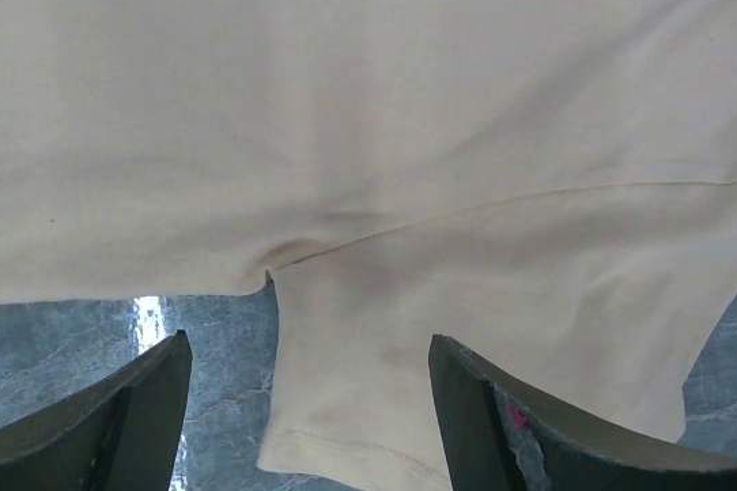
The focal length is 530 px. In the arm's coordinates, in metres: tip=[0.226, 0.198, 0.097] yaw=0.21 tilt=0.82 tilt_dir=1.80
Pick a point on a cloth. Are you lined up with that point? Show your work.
Cloth: at (486, 147)
Going straight down, the gripper lands at: (313, 314)
Offset right in the image ≈ 0.074 m
Offset up in the image ≈ 0.071 m
Image right, in the arm's axes = (cos(yaw), sin(yaw)) = (cos(0.21), sin(0.21)) = (0.978, 0.208)
Image up, in the arm's axes = (-sin(yaw), cos(yaw)) = (-0.208, 0.978)
Move = offset right × image right + offset up × image up = 0.074 × (0.978, 0.208) + 0.071 × (-0.208, 0.978) = (0.058, 0.085) m
New position = tip + move = (0.226, 0.198) + (0.058, 0.085) = (0.284, 0.283) m
Length of the move = √(0.058² + 0.085²) = 0.103 m
Lined up (within 0.02 m)? 0.103 ≥ 0.02, so no
